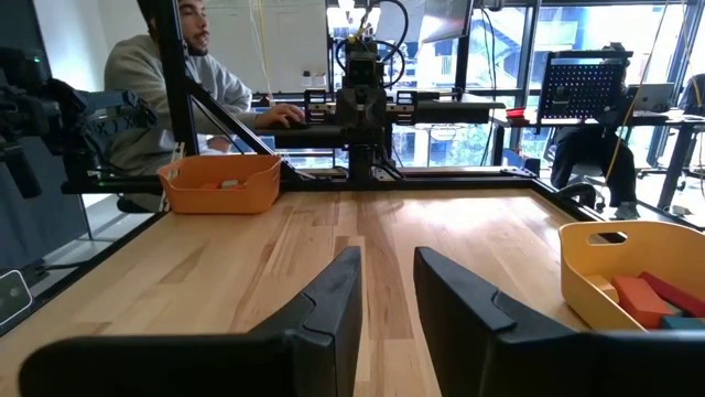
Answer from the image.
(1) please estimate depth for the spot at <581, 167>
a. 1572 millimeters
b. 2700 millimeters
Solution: b.
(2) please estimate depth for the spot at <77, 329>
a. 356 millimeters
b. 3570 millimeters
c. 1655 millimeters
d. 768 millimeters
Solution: a.
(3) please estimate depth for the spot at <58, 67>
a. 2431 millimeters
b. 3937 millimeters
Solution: a.
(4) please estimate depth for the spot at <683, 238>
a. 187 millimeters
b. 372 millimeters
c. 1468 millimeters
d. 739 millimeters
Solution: b.
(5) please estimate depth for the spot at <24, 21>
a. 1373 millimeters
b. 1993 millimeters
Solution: b.
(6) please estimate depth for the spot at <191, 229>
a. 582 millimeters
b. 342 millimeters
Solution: a.
